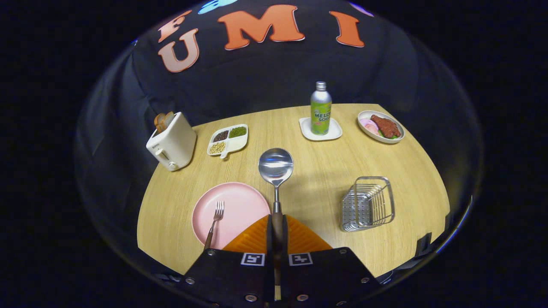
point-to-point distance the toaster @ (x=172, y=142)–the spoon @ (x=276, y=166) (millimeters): 418
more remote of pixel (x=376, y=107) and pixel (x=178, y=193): pixel (x=376, y=107)
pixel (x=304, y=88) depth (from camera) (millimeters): 595
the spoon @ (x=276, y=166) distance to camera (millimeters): 160
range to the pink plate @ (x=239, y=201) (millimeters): 328
